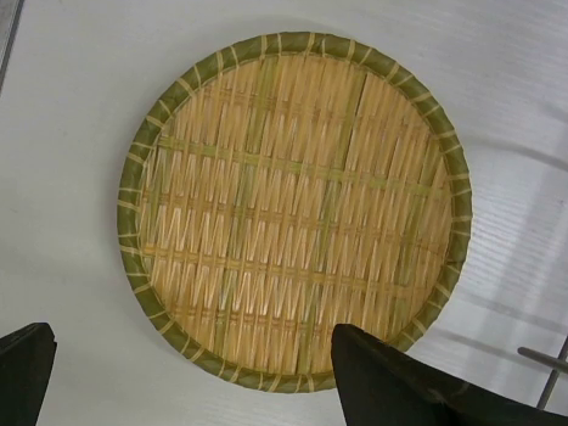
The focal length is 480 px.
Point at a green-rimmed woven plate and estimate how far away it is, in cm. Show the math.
Position in the image: (296, 208)
Endpoints: (134, 292), (453, 127)
Span in pixels = √((453 - 134)² + (292 - 127)²) = 359 px
Actual span ≈ 17.7 cm
Distance from the camera = focal length × actual span / span in pixels = 480 × 17.7 / 359 = 23.7 cm
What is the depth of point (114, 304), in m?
0.258
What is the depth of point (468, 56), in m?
0.251
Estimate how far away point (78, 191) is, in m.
0.249
